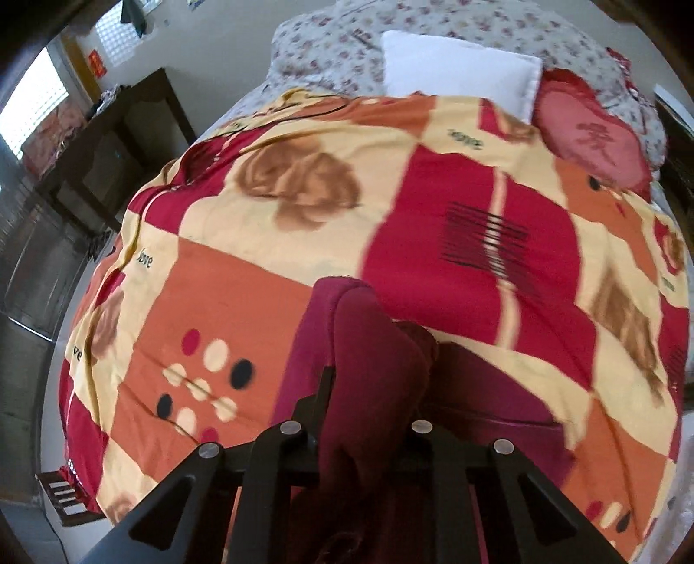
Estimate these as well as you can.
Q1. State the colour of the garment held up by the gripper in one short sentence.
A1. The garment is maroon.

Q2. At what distance from the camera does point column 311, row 92 appear in cm?
A2. The camera is separated from point column 311, row 92 by 51.5 centimeters.

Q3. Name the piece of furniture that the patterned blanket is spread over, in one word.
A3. Bed

Q4. I want the one farther from the camera, point column 430, row 90 or the quilt at column 242, row 277.
A4. As for point column 430, row 90 and the quilt at column 242, row 277, the farther away is point column 430, row 90.

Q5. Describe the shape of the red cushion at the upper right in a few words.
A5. Roughly heart-shaped

